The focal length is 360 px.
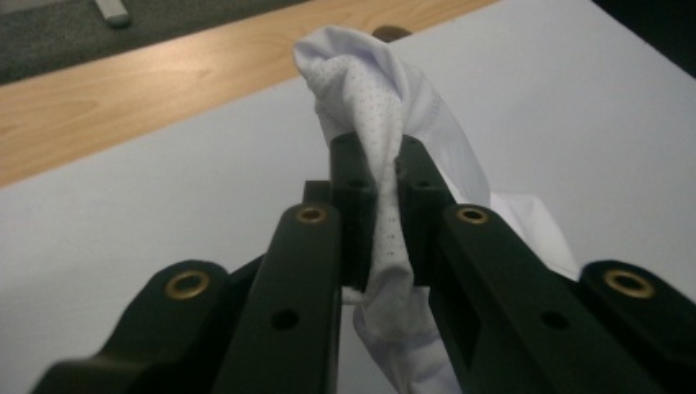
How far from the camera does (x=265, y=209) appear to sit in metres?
0.217

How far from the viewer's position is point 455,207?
0.268 ft

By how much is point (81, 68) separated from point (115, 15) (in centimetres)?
110.0

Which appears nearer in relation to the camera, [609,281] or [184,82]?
[609,281]

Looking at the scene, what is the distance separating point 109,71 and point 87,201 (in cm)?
12.7

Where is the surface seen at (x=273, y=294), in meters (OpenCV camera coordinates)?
(-0.012, 0.016, 0.057)

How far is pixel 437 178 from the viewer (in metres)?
0.089

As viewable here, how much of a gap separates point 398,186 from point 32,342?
18.7 cm

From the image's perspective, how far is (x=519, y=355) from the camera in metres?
0.050

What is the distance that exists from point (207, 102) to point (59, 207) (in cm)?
12.3

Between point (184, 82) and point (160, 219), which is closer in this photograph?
point (160, 219)

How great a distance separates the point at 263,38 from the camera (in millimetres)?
320

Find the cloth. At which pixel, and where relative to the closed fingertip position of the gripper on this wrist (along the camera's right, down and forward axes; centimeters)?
(373, 140), offset (0.2, -1.1, -0.8)

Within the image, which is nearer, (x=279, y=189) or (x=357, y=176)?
(x=357, y=176)

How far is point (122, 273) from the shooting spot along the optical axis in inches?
7.27

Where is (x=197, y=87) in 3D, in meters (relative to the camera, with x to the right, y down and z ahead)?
(-0.118, -0.086, 0.280)

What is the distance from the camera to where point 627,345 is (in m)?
0.055

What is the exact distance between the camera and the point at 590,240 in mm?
250
